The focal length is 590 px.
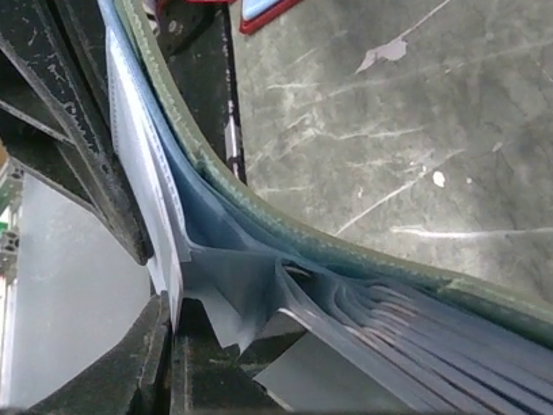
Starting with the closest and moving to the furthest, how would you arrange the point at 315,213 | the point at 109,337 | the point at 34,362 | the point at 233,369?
the point at 233,369 < the point at 315,213 < the point at 109,337 < the point at 34,362

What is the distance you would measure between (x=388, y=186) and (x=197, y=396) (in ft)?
0.76

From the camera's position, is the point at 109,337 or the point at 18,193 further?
the point at 18,193

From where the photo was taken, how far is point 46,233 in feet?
2.33

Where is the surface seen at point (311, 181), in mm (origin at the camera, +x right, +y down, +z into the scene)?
(19, -15, 345)

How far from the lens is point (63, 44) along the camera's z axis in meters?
0.15

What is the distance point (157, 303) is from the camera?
0.13m

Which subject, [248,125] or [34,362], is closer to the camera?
[248,125]

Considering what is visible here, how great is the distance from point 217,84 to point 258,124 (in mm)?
72

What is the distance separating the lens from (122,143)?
0.14 meters

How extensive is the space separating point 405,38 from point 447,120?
5.7 centimetres

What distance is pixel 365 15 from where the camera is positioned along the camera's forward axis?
1.118 feet

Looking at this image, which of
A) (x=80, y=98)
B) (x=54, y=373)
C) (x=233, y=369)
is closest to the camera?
(x=233, y=369)

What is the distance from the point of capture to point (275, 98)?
0.39 metres

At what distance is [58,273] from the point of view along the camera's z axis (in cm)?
64.3

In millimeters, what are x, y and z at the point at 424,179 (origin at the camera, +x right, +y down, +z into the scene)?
(67, -12, 283)

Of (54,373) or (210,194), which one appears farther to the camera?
(54,373)

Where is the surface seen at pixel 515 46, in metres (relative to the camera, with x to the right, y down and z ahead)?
(0.099, -0.067, 0.264)

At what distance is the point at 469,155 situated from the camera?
10.58 inches

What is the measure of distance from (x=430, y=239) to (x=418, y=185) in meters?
0.03

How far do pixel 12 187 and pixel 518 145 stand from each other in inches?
31.36

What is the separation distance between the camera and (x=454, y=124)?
10.97 inches

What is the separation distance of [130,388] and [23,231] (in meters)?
0.79
